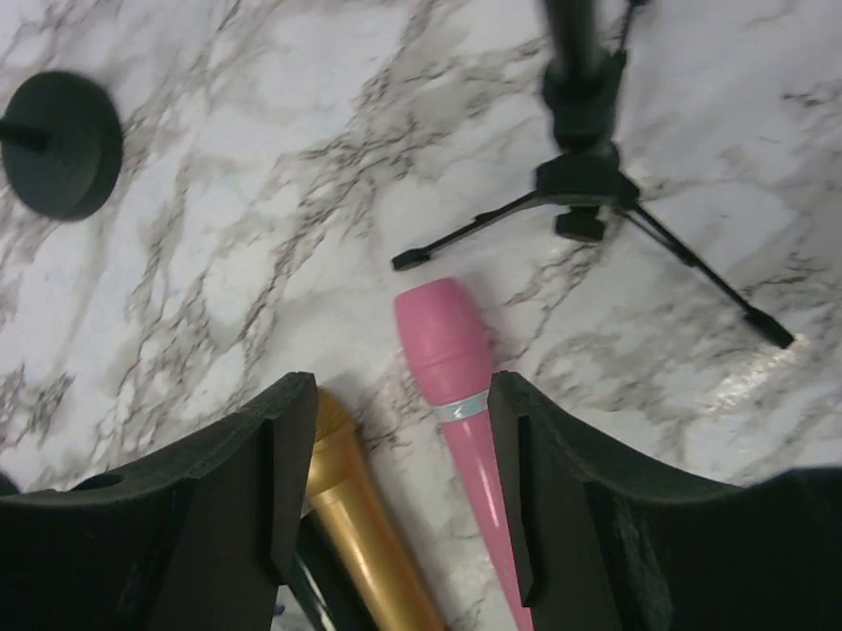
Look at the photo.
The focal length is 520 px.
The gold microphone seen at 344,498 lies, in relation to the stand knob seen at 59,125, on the right side of it in the image.
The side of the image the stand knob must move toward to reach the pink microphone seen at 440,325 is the right.
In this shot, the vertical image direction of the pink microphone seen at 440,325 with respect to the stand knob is down.
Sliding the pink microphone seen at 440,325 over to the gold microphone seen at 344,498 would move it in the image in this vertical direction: down.
